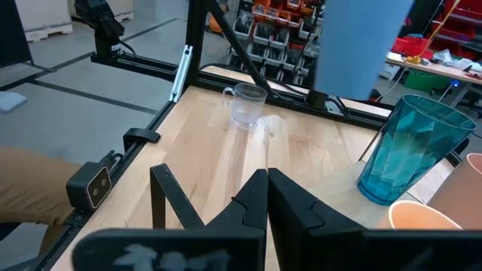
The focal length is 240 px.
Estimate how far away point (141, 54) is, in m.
2.906
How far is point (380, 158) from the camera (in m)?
0.363
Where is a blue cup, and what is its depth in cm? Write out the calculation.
Location: (427, 127)
Edge pixels: (387, 123), (429, 169)
Size in pixels = √((429 − 387)² + (169 − 123)²) = 62 px
Real size ≈ 8.2 cm
Distance from the camera = focal length × real size ÷ size in pixels = 240 × 8.2 ÷ 62 = 31.7 cm
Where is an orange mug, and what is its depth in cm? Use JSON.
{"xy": [409, 215], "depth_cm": 25.6}
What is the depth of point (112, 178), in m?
0.368
